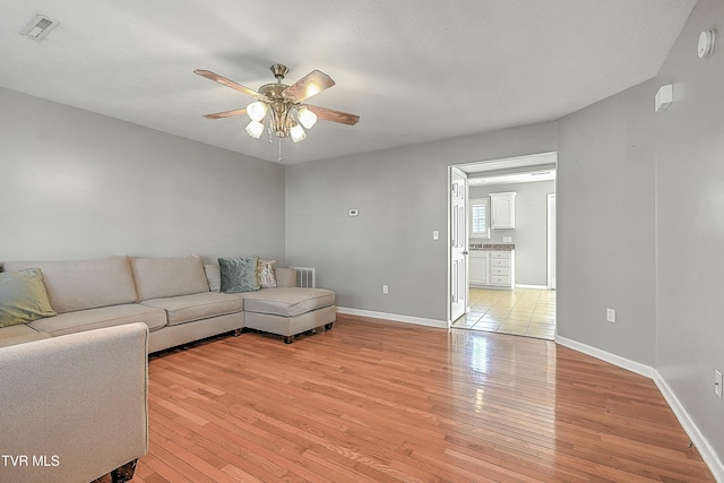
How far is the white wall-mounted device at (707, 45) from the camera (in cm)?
168.4
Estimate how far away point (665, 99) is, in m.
2.275
